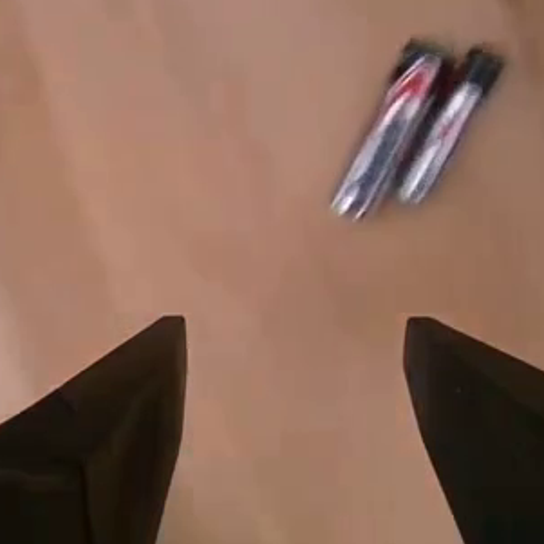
Roughly how long would you say the battery @ (425,64) is in cm?
about 5.2 centimeters

